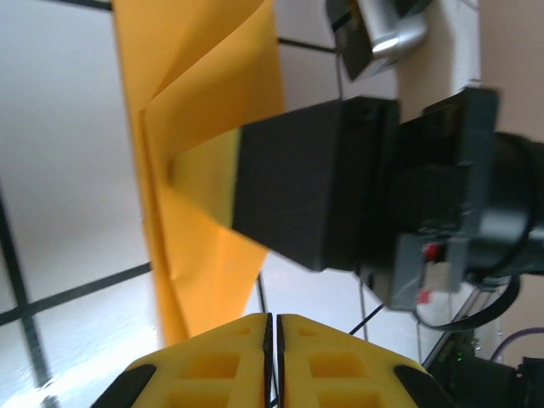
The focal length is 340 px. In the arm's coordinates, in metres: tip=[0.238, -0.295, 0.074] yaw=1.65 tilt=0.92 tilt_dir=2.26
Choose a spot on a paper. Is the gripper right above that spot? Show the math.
Paper: pixel (205, 111)
Where the gripper would land: (158, 290)
Gap right in the image ~ 0.022 m
Gap up in the image ~ 0.078 m
Image right, in the arm's axes = (cos(yaw), sin(yaw)) = (cos(1.65), sin(1.65)) = (-0.079, 0.997)
Image up, in the arm's axes = (-sin(yaw), cos(yaw)) = (-0.997, -0.079)
Move = gap right * image right + gap up * image up = 0.022 * (-0.079, 0.997) + 0.078 * (-0.997, -0.079) = (-0.080, 0.016) m
Goal = tip + move = (0.238, -0.295) + (-0.080, 0.016) = (0.158, -0.279) m
Length of the move = sqrt((-0.080)**2 + 0.016**2) = 0.082 m
Lined up (within 0.02 m)? 0.082 >= 0.02, so no
